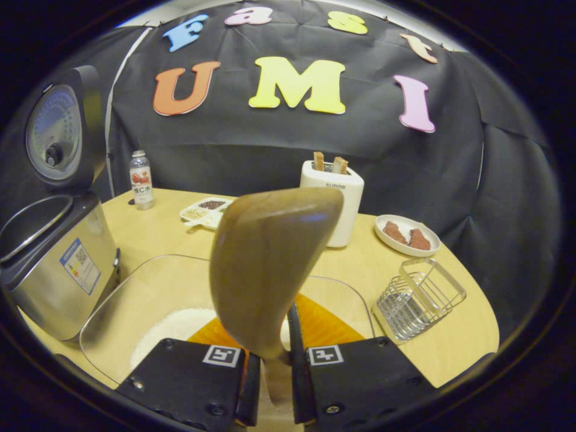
1. Can you tell how far the white toaster @ (351, 203) is from the camera?
A) 67.5 centimetres B) 18.0 centimetres C) 34.8 centimetres
C
2. what's the gap in depth from the wooden table @ (168, 228) to the spot at (203, 117)
A) 35.6 centimetres B) 21.6 centimetres C) 58.8 centimetres
B
3. how much behind the wooden spoon @ (270, 263) is the small bottle @ (141, 180)
A) 63.6 centimetres B) 107.6 centimetres C) 37.6 centimetres D) 182.0 centimetres
C
4. does the camera sit more than 3 centimetres from the spot at (297, 353)
A) Yes B) No
A
5. Of the two, the spot at (172, 128) and the spot at (345, 248), which is closest to the camera?
A) the spot at (172, 128) B) the spot at (345, 248)
B
6. How far is it from the small bottle @ (141, 180) over to the spot at (361, 162)?
A) 44.5 centimetres B) 73.1 centimetres
B
7. How much distance separates the camera from the spot at (299, 94)?
A) 58.8 centimetres B) 38.1 centimetres
A
